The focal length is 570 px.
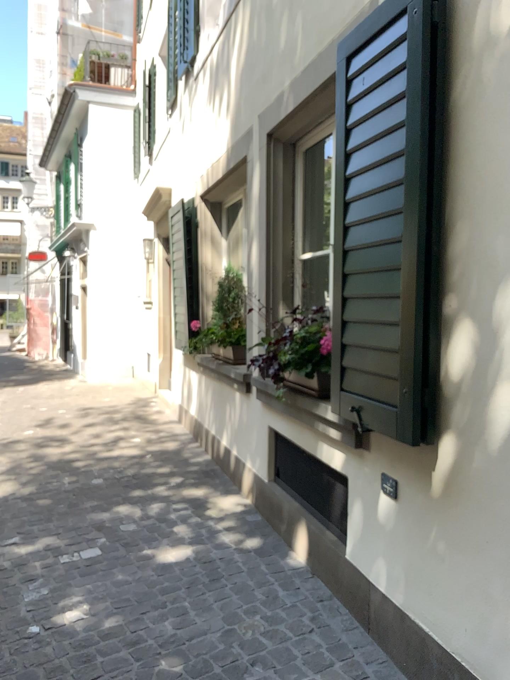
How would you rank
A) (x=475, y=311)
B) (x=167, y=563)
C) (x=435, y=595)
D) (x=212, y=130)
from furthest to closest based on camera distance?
(x=212, y=130) > (x=167, y=563) > (x=435, y=595) > (x=475, y=311)

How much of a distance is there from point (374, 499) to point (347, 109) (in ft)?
5.11

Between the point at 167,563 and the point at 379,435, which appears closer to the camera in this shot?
the point at 379,435

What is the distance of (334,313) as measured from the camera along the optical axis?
7.91ft

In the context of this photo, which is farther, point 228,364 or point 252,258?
point 228,364

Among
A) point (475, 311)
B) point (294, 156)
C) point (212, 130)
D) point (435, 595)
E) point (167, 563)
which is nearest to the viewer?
point (475, 311)

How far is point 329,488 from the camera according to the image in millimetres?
2754

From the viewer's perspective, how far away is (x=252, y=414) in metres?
3.87

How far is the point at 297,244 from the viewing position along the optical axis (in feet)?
11.7

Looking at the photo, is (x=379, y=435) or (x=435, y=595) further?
(x=379, y=435)

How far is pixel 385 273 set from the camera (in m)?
2.03

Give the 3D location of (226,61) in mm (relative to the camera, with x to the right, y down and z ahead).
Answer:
(-234, -2140, 4441)

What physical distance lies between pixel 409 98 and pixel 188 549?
8.35 ft

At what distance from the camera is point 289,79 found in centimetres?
306

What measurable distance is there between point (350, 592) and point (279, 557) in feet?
2.21

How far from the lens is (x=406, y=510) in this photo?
2.10 meters

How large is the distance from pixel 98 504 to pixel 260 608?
1774 mm

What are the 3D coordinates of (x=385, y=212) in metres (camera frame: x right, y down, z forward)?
(0.45, -0.44, 2.01)

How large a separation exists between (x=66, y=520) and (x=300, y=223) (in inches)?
95.4

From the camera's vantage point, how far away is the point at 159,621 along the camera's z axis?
250cm

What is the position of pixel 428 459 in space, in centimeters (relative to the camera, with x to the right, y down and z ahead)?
(59, 42, 198)

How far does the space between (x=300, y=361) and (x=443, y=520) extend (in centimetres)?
118

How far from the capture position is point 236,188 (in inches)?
186
